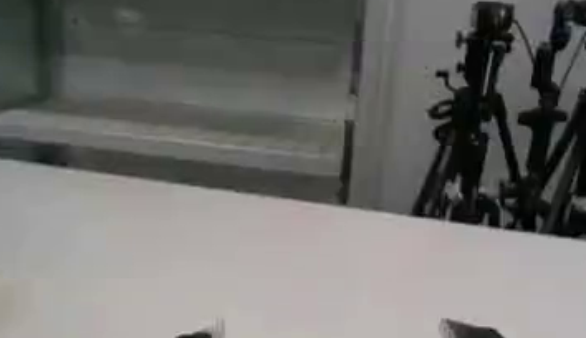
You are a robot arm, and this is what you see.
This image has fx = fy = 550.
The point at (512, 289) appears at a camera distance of 475 mm.
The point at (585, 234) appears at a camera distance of 1193 mm.
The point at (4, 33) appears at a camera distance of 1448 mm.
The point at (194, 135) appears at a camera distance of 1271 mm.
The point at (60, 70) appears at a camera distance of 1624 mm.
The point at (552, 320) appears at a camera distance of 425 mm.
